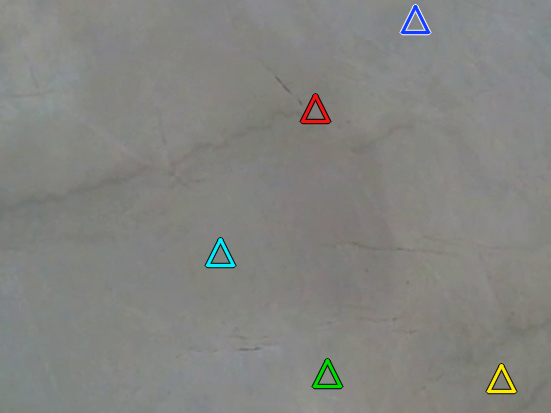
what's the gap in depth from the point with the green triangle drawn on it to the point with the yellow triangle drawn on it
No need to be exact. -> 35 mm farther.
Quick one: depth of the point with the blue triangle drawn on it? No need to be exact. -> Roughly 318 mm.
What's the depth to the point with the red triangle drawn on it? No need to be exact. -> Looks like 271 mm.
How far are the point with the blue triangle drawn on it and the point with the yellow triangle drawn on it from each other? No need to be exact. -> About 187 mm.
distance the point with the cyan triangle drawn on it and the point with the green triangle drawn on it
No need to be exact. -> ~63 mm
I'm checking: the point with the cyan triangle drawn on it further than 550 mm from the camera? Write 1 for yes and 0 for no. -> 0
